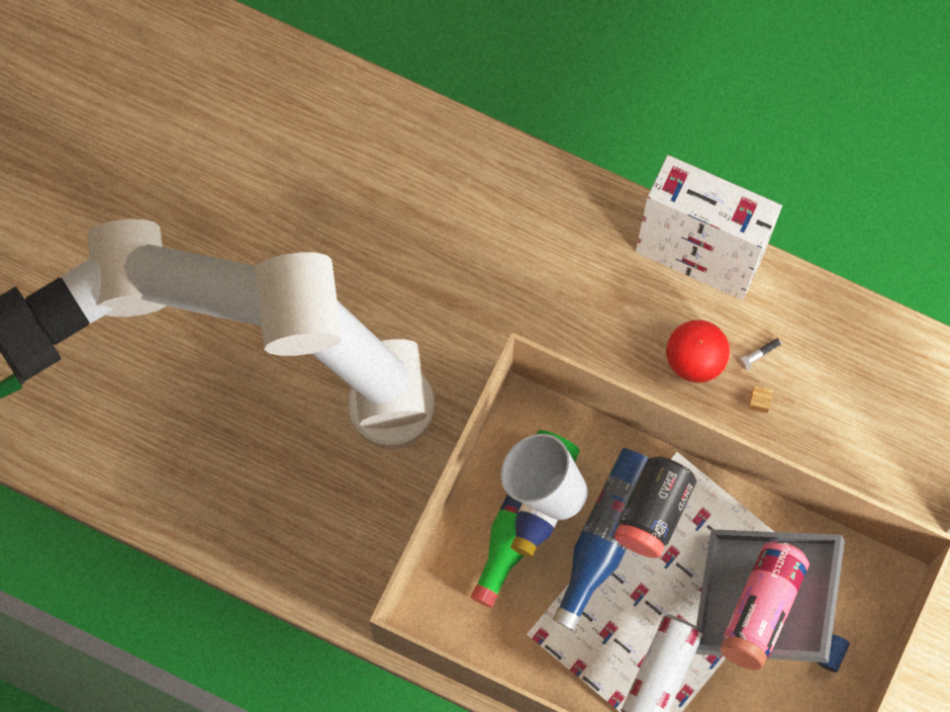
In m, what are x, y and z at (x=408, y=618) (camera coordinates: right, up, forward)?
(-0.085, -0.333, 3.278)

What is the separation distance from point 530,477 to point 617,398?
15.5 cm

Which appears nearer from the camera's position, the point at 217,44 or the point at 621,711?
the point at 621,711

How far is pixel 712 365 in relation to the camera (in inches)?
129.97

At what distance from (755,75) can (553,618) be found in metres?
1.552

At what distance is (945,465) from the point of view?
10.940ft

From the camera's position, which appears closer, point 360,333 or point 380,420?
point 360,333

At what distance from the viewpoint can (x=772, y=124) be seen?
174.83 inches

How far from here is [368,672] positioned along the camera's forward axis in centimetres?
419.6

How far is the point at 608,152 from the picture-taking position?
4.426 m

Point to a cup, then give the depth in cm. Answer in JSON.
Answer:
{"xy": [544, 477], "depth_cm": 320.4}

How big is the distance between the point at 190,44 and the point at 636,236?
65.5cm

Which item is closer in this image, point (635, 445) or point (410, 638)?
point (410, 638)

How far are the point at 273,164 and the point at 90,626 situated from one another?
3.619ft

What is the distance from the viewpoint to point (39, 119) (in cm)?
345.2

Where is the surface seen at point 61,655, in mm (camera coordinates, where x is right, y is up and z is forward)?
(-472, -342, 2953)

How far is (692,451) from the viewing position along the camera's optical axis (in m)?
3.315

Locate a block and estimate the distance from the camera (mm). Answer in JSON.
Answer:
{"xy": [760, 400], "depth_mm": 3330}

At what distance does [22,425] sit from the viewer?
131.65 inches
